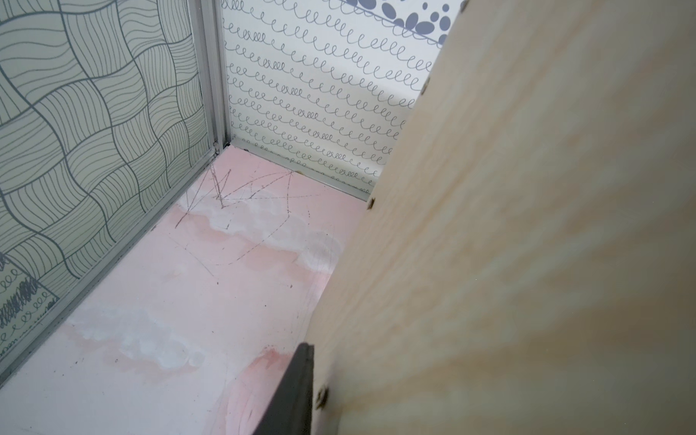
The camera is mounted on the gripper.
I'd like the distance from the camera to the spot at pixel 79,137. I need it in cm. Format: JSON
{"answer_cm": 26.8}
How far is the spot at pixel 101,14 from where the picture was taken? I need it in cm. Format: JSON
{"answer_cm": 24.5}
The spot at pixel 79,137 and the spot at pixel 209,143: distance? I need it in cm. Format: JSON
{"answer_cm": 23.8}
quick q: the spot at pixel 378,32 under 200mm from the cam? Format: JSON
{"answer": false}
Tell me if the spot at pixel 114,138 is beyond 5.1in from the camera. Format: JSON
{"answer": true}
